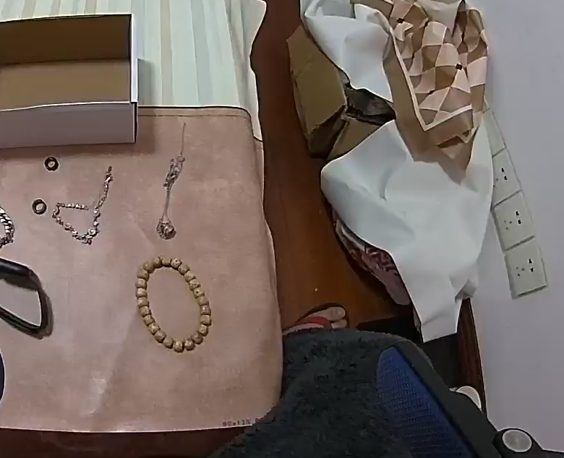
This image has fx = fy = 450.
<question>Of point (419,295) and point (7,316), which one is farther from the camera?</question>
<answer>point (419,295)</answer>
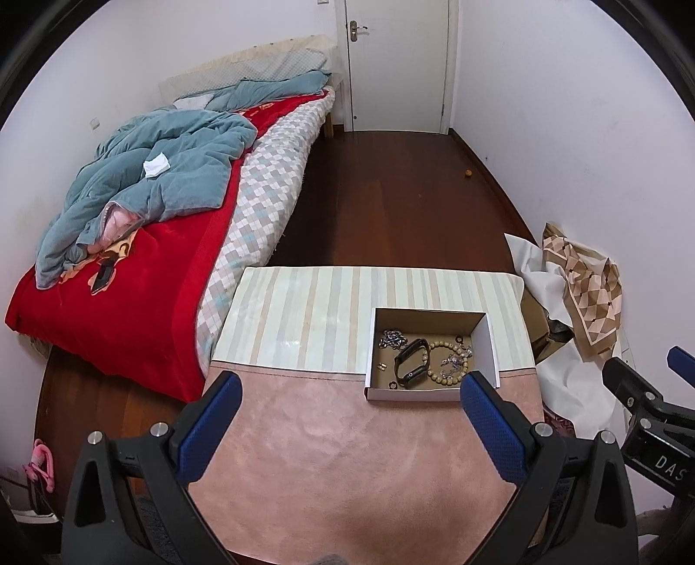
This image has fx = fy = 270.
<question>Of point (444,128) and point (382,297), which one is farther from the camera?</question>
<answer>point (444,128)</answer>
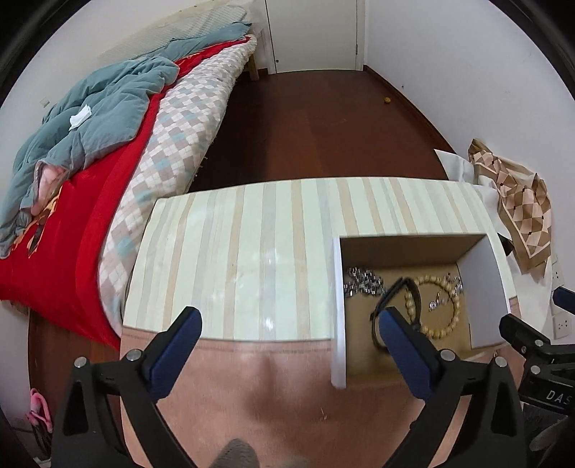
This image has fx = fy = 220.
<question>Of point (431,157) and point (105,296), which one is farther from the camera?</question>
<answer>point (431,157)</answer>
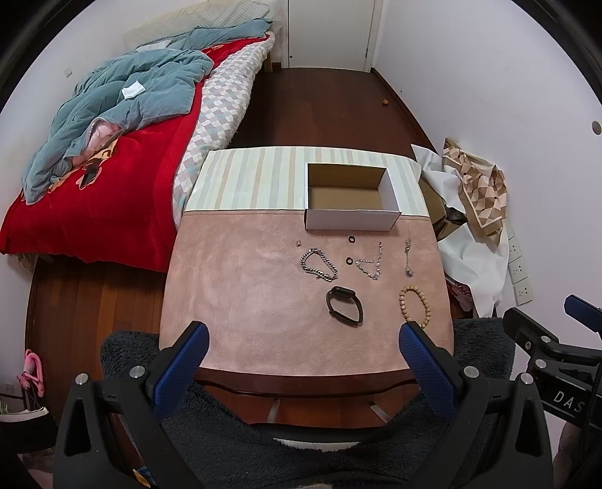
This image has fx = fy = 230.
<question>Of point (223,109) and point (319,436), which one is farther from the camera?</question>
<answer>point (223,109)</answer>
